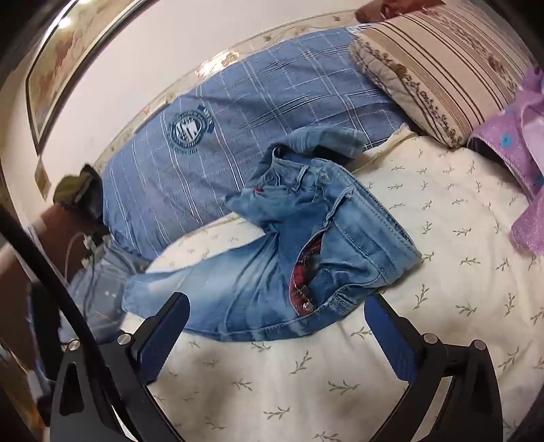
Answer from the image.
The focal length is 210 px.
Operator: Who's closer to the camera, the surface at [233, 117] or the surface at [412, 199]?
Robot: The surface at [412, 199]
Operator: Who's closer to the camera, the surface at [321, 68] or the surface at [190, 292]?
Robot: The surface at [190, 292]
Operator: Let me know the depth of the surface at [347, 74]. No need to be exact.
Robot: 37 cm
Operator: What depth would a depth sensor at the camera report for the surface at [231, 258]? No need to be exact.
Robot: 34 cm
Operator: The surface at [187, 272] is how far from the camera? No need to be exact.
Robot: 37 cm
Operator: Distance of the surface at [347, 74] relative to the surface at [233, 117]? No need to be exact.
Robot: 30 cm
